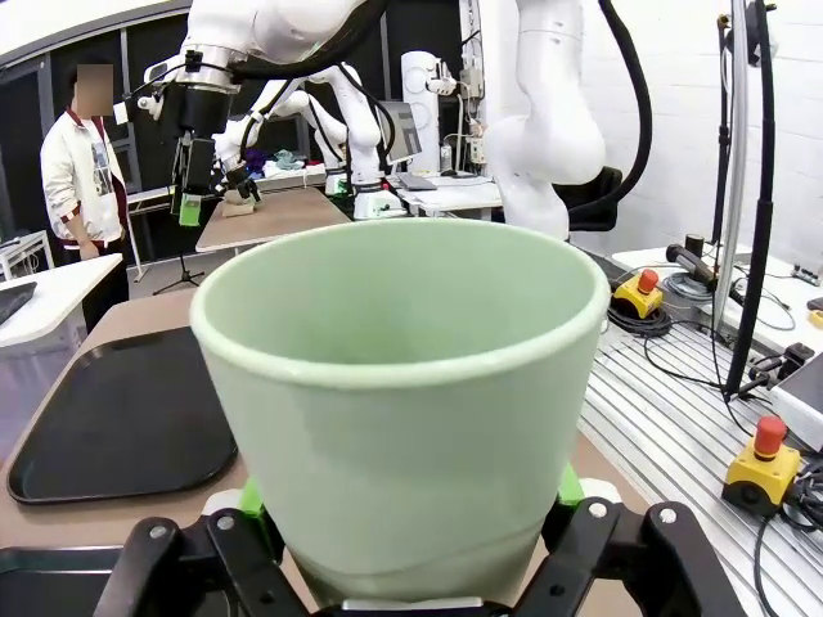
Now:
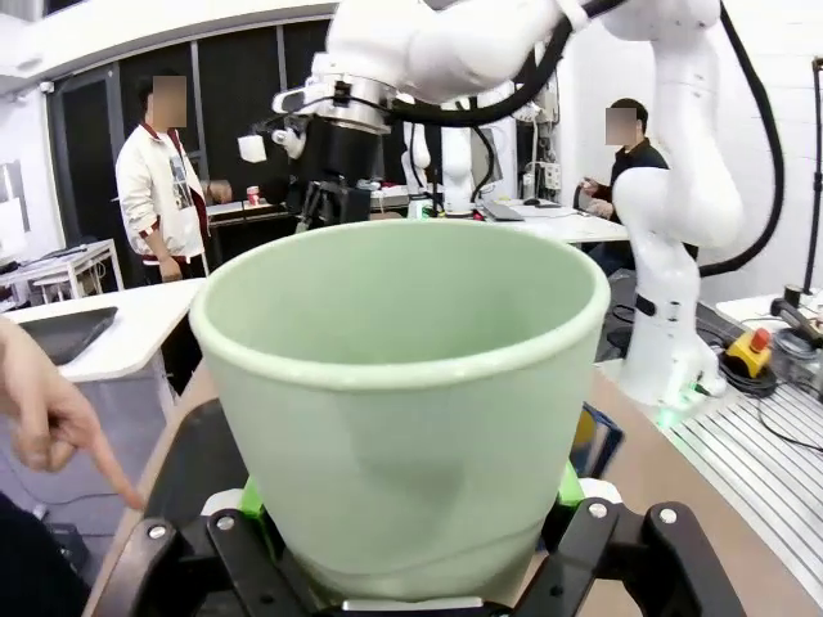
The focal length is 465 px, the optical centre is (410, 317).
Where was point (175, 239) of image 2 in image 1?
[94, 224]
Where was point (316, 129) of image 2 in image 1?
[174, 93]
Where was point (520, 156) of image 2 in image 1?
[441, 131]
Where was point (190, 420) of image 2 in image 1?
[82, 365]
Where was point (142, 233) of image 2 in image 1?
[63, 218]
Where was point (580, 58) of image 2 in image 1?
[505, 34]
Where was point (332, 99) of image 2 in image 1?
[185, 66]
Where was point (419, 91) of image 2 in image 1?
[265, 53]
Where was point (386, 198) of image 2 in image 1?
[309, 176]
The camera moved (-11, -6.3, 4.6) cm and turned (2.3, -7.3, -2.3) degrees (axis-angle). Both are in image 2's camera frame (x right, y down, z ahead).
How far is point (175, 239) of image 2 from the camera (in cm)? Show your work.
Match in image 1: (94, 224)
Lens distortion: too large to triangulate
Depth ≈ 180.3 cm
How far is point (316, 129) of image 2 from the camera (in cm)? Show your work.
Match in image 1: (174, 93)
Lens distortion: too large to triangulate
Depth ≈ 44.2 cm
